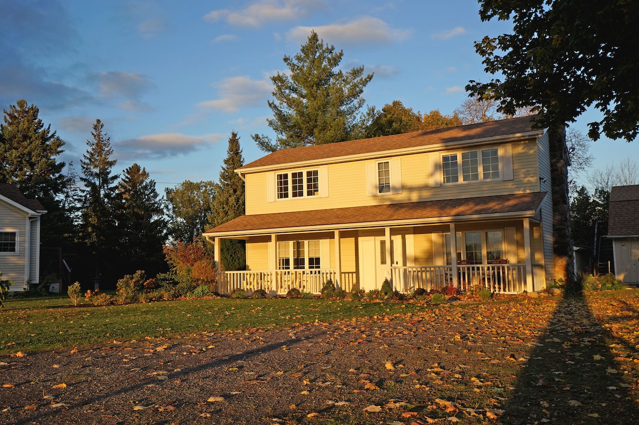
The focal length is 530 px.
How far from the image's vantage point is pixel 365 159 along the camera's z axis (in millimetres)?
21688

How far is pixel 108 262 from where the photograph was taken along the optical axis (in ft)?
125

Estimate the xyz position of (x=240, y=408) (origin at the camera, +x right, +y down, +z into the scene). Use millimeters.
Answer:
(-759, 1895, 5094)

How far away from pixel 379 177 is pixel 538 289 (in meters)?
7.40

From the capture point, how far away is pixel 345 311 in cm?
1414

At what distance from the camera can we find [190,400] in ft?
17.7

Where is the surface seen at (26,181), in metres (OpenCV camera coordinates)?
(-20.58, -2.19, 37.03)

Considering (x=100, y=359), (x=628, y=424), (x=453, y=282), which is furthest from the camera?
(x=453, y=282)

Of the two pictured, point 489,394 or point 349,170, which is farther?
point 349,170

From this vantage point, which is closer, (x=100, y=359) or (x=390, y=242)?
(x=100, y=359)

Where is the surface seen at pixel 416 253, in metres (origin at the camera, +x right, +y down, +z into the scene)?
(3.77, 1.61, 20.55)

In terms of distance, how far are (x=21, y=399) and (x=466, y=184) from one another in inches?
667

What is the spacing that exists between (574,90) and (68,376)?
357 inches

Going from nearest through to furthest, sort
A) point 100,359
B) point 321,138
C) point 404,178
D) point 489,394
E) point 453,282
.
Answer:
point 489,394
point 100,359
point 453,282
point 404,178
point 321,138

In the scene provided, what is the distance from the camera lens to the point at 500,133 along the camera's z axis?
19.3 metres

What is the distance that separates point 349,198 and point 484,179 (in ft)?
18.1

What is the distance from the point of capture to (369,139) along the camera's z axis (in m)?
25.0

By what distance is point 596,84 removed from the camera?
26.6ft

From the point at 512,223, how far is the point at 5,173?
33503 mm

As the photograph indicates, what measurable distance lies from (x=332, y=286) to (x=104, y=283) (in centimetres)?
2445

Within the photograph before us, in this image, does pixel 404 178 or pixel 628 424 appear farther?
pixel 404 178

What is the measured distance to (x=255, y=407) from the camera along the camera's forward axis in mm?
5121

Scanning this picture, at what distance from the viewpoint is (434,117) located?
1761 inches
